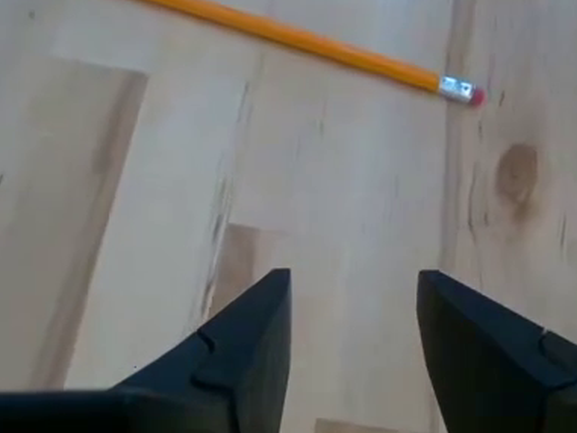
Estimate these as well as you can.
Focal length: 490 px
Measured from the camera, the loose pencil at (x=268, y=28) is 0.204 metres away.
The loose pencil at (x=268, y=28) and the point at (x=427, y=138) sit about 0.080 metres from each other.
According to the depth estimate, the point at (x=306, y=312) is 0.180 metres from the camera.
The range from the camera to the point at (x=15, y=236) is 0.185 metres.
